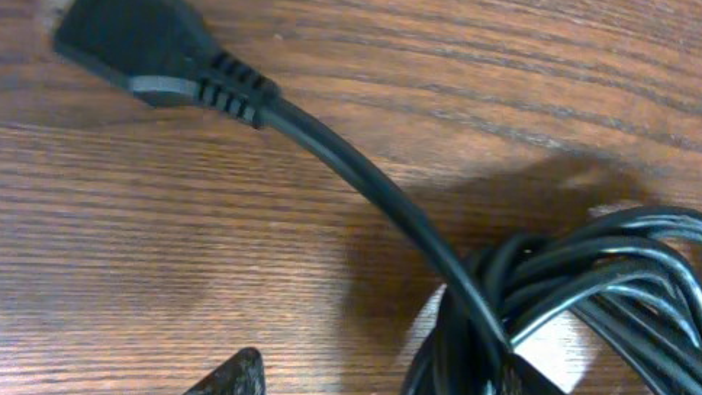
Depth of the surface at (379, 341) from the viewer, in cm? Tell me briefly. The surface at (379, 341) lies at roughly 12.7 cm from the camera.
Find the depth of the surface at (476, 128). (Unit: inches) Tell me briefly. Relative to the camera, the surface at (476, 128) sits at a depth of 5.0 in.
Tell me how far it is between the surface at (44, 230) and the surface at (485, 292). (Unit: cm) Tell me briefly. A string stretched from the surface at (44, 230) to the surface at (485, 292) would measure 9.8 cm.
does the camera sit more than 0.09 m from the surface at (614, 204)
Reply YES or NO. YES.
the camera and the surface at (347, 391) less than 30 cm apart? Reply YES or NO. YES.
